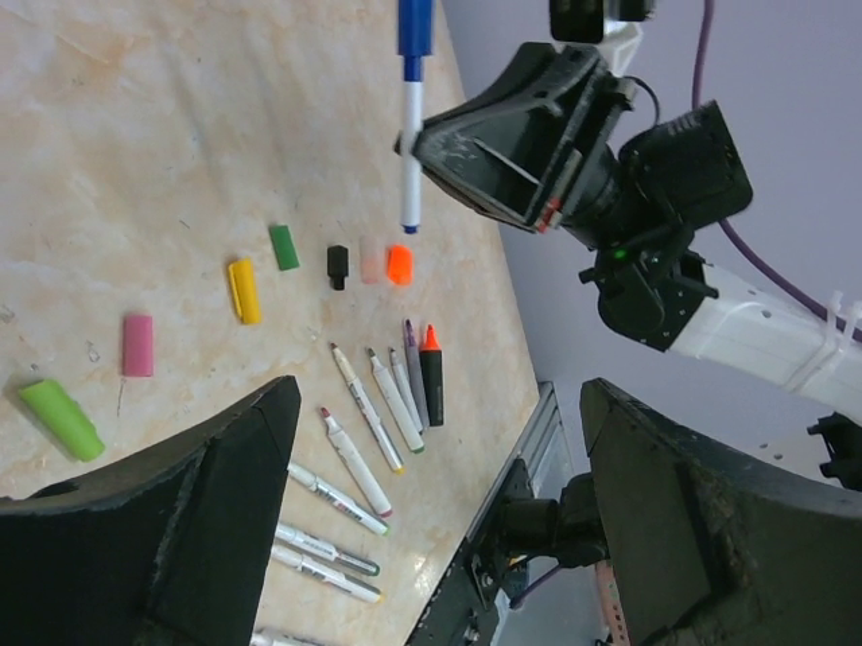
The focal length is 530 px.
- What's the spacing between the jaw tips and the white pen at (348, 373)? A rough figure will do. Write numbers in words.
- twenty-seven centimetres
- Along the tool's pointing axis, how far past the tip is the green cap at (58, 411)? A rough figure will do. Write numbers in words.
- three centimetres
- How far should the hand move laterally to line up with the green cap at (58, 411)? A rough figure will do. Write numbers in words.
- left: sixteen centimetres
